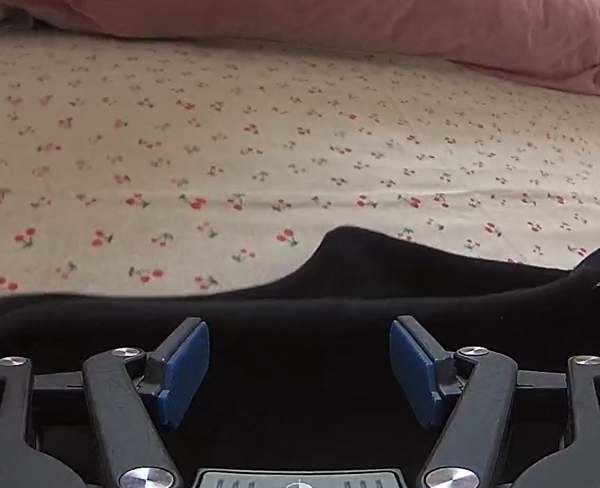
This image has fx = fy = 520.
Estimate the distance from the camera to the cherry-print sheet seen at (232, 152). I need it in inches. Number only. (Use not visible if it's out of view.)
15.1
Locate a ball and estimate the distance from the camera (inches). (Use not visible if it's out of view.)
not visible
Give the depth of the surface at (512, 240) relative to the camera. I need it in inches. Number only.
14.0
